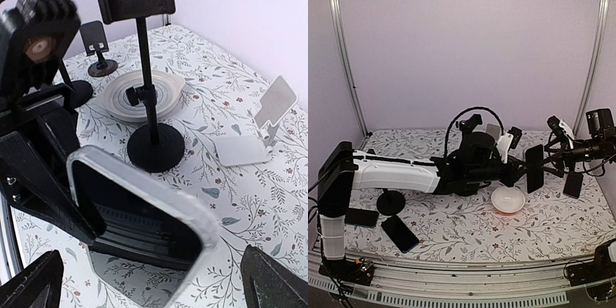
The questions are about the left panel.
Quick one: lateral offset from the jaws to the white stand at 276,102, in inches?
right by 8 in

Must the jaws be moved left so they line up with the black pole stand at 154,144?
no

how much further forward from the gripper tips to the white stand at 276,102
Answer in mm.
239 mm

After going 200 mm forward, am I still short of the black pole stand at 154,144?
yes

